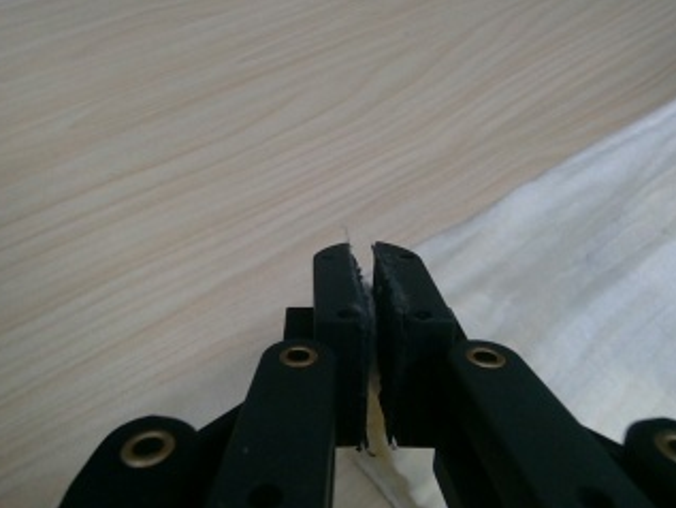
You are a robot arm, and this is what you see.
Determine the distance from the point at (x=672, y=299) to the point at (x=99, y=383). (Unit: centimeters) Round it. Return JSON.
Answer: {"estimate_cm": 21}
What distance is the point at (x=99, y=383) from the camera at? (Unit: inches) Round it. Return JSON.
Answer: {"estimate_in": 6}
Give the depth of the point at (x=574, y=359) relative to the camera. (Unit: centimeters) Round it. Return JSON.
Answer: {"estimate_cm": 16}
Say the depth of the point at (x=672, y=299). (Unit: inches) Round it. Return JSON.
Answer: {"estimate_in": 7}
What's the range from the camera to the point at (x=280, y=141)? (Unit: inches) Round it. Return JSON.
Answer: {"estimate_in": 9}
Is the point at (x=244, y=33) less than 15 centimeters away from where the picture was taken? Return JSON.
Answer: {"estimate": false}
